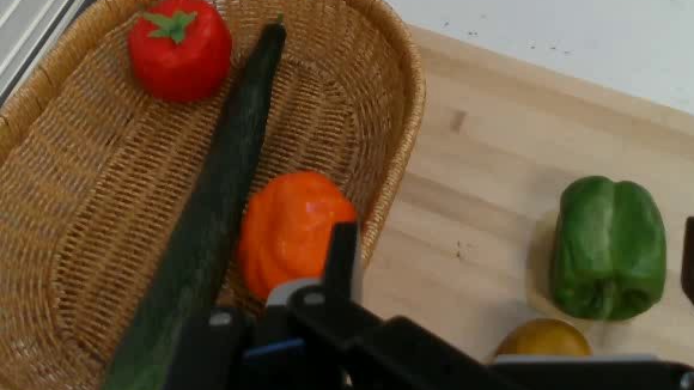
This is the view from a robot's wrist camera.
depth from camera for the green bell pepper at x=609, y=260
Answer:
0.432 m.
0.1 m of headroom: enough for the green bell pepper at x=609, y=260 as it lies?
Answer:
Yes.
